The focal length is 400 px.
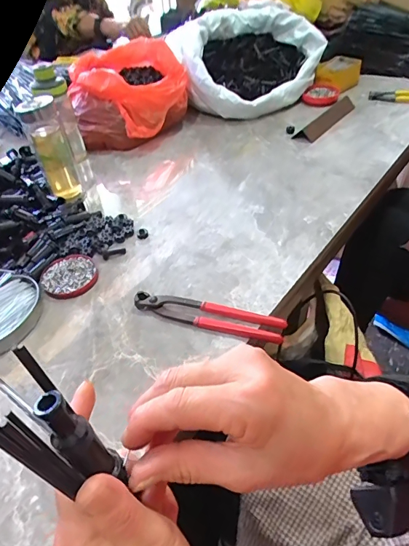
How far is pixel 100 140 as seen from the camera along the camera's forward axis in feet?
2.885

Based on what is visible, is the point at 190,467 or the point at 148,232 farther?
the point at 148,232

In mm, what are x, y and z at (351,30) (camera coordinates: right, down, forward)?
(425, -703, 1171)

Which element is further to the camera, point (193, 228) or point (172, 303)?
point (193, 228)

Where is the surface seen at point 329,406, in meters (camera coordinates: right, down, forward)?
(0.073, 0.078, 0.236)

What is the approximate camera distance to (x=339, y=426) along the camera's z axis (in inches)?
9.08

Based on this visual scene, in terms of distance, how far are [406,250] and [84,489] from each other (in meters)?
0.814

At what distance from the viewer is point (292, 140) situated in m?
0.875

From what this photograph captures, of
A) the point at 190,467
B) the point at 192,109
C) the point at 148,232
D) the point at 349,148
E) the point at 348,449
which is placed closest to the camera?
the point at 190,467

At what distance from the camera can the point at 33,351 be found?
20.70 inches

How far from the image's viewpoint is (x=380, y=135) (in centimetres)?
84.4

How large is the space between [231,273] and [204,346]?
0.129 metres

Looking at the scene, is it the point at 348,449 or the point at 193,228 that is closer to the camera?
the point at 348,449

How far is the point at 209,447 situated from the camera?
21.6 cm

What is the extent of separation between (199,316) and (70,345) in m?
0.171

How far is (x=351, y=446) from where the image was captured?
9.21 inches

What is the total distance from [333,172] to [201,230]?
28.8cm

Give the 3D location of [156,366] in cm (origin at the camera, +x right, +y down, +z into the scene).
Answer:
(-5.8, 11.2, 48.5)

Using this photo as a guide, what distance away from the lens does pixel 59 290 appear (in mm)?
576

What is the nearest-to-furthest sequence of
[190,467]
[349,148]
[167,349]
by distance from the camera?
[190,467] → [167,349] → [349,148]

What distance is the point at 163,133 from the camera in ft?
2.909

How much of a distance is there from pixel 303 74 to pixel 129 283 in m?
0.724

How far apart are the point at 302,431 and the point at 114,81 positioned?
0.799 meters
